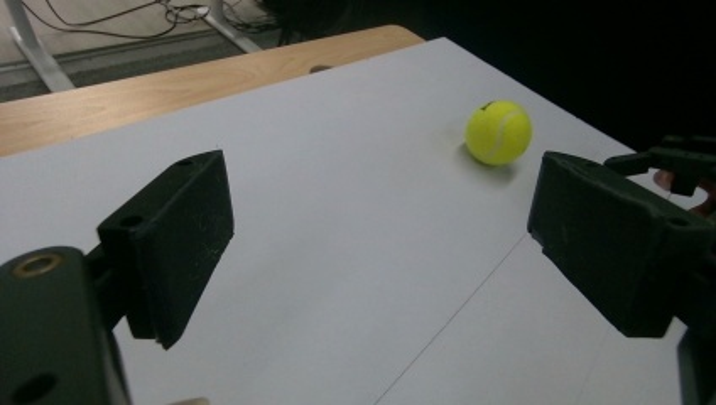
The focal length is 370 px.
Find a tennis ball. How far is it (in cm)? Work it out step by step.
Position in the image: (500, 132)
Endpoints: (465, 133), (532, 133)
Apparent span = 532 - 465 = 67 px
Real span ≈ 6.5 cm
Depth = focal length × real span / apparent span = 370 × 6.5 / 67 = 35.9 cm
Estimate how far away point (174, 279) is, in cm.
7.4
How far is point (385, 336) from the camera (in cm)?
24.0
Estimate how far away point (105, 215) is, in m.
0.256
